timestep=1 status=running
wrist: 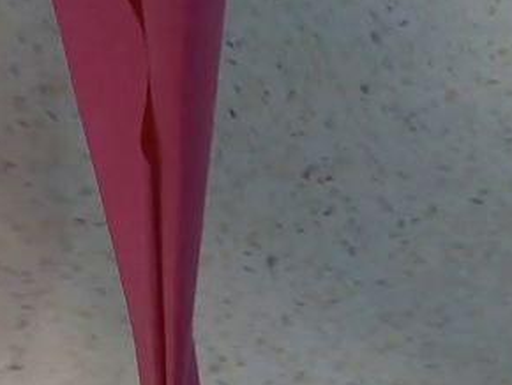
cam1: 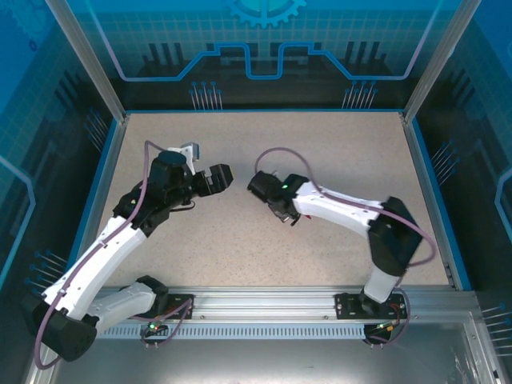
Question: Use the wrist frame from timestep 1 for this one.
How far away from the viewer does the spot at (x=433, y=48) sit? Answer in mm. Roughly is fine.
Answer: The spot at (x=433, y=48) sits about 263 millimeters away.

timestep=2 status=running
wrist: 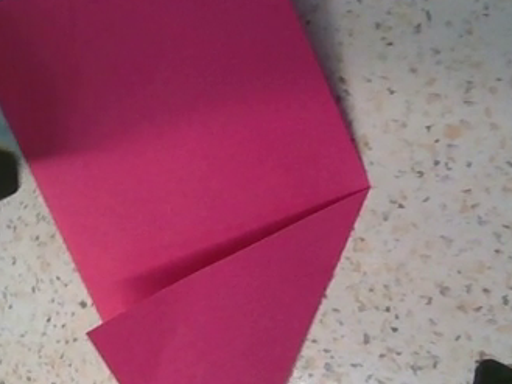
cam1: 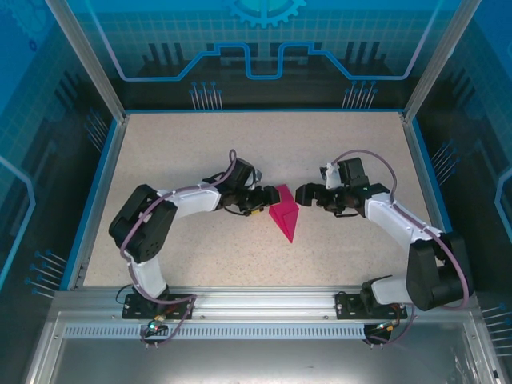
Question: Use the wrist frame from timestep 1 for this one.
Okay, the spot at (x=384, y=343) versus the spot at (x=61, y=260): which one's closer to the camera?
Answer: The spot at (x=61, y=260) is nearer.

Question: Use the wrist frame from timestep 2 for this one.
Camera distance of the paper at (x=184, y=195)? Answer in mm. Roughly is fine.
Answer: 188 millimeters from the camera.

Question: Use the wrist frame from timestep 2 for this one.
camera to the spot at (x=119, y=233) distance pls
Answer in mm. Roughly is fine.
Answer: It's 191 millimeters away.

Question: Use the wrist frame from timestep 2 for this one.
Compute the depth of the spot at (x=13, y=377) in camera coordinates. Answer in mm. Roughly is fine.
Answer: Approximately 268 millimeters.

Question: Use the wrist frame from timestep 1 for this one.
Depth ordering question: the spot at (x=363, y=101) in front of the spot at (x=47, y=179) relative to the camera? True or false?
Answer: false

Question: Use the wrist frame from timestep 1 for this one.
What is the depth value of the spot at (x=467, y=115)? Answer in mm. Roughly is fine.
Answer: Approximately 276 millimeters.

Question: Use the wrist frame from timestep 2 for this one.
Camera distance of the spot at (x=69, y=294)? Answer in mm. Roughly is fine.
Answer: The spot at (x=69, y=294) sits about 247 millimeters away.

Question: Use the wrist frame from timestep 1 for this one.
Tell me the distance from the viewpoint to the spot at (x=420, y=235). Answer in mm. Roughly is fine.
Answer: Estimated at 265 millimeters.

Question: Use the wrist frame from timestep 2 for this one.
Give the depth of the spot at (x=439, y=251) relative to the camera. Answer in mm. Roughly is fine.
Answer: The spot at (x=439, y=251) sits about 173 millimeters away.

